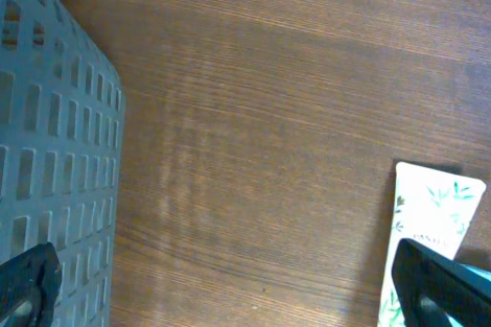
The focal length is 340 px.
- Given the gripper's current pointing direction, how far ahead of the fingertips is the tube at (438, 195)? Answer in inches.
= 8.0
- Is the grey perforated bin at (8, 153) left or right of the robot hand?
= left
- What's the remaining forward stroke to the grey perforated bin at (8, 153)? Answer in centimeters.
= 7.5
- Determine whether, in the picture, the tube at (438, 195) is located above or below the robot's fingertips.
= above
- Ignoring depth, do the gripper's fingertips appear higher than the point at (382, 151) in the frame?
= no
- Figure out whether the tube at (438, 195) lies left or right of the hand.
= right
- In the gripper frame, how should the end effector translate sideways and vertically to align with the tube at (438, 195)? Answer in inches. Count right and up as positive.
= (8.1, -4.8)
